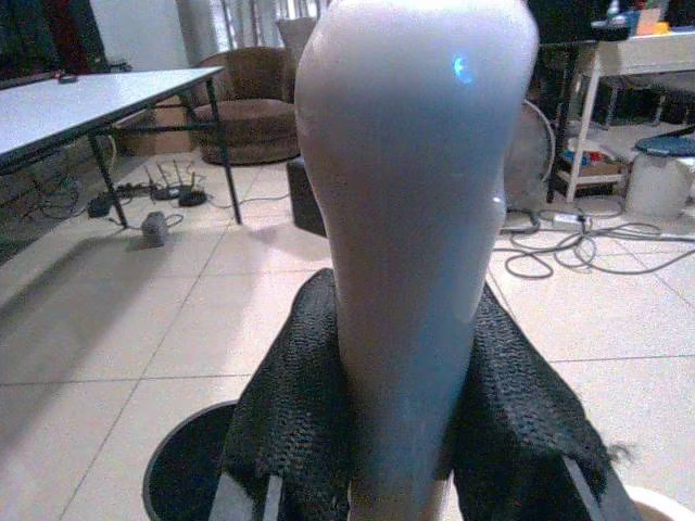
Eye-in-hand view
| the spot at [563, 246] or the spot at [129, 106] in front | the spot at [129, 106] |
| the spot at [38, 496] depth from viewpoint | 86.3 cm |
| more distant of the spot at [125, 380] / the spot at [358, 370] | the spot at [125, 380] |
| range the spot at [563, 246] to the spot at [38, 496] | 155.3 cm |
